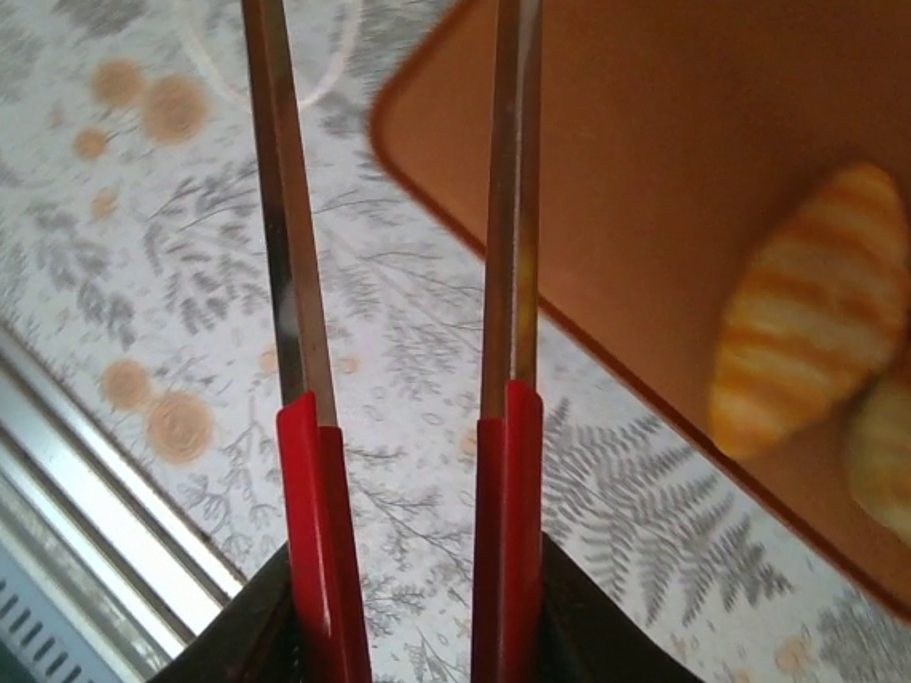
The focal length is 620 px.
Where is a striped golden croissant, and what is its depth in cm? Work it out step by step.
Location: (812, 313)
Edge pixels: (752, 259), (870, 380)
Size in pixels = √((870 - 752)² + (380 - 259)²) = 169 px
Real size ≈ 6.9 cm
Distance = focal length × real size / size in pixels = 620 × 6.9 / 169 = 25.3 cm
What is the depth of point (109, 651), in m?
0.342
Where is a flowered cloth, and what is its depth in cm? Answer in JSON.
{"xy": [82, 284], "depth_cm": 35.8}
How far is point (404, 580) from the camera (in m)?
0.324
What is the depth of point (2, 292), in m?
0.365
